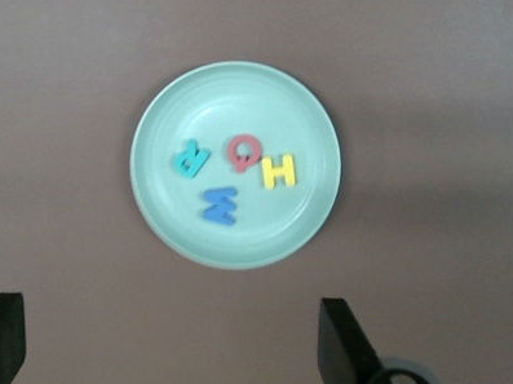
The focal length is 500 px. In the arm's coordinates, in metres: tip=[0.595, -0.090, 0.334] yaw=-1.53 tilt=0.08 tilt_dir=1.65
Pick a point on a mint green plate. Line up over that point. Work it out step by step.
Mint green plate: pixel (216, 102)
Spot straight below the gripper: (222, 164)
Offset right in the picture ≈ -0.005 m
Offset up in the picture ≈ 0.061 m
Picture right, in the arm's axes = (cos(yaw), sin(yaw)) = (cos(-1.53), sin(-1.53)) = (0.041, -0.999)
Picture up, in the arm's axes = (-sin(yaw), cos(yaw)) = (0.999, 0.041)
Move = offset right · picture right + offset up · picture up = -0.005 · (0.041, -0.999) + 0.061 · (0.999, 0.041) = (0.061, 0.007) m
New position = tip + move = (0.595, -0.090) + (0.061, 0.007) = (0.656, -0.083) m
Length of the move = √(0.061² + 0.007²) = 0.061 m
Already lined up (within 0.02 m)? 0.061 ≥ 0.02, so no
